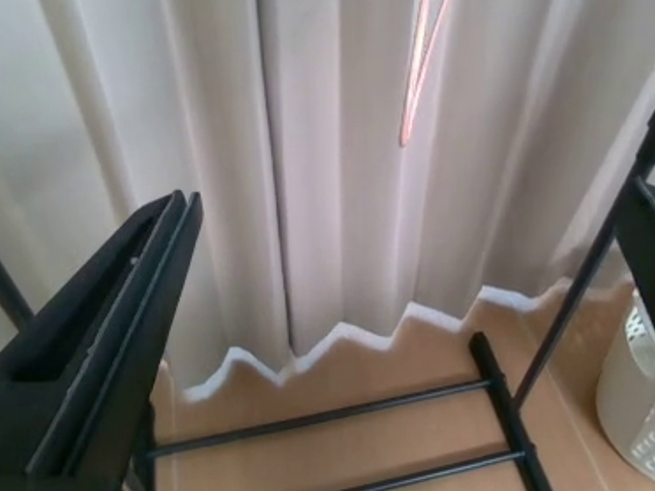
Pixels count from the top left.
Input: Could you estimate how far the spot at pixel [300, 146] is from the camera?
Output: 84.8 cm
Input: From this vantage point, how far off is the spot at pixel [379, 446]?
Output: 119.6 cm
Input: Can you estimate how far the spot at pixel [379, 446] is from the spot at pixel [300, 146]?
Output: 67.7 cm
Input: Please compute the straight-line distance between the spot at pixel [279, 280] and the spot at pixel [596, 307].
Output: 86.4 cm
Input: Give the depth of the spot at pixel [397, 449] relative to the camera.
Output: 119.3 cm
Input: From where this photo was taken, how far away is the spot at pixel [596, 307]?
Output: 142.3 cm
